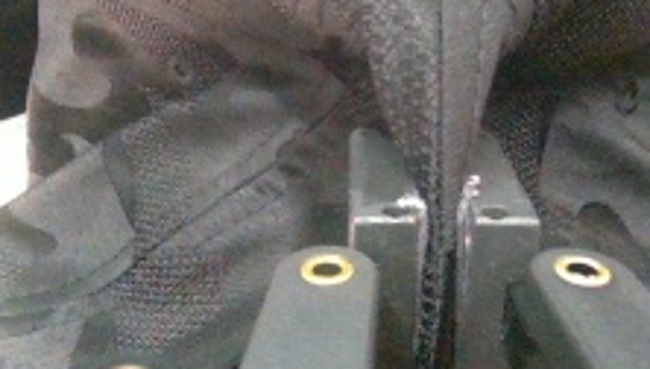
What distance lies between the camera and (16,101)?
1370 mm

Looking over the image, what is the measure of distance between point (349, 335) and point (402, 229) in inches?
0.82

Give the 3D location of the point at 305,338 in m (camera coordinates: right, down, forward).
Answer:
(-0.002, 0.015, 0.064)

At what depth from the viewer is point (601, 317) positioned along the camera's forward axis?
65 millimetres

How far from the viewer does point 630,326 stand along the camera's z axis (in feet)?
0.208

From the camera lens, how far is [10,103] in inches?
53.62

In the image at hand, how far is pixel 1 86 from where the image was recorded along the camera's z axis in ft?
4.350

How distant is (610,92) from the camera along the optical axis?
0.128 m

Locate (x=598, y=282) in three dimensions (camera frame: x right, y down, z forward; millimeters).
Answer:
(31, 11, 71)

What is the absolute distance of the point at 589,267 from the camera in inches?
2.90

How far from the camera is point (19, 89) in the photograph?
1.356m
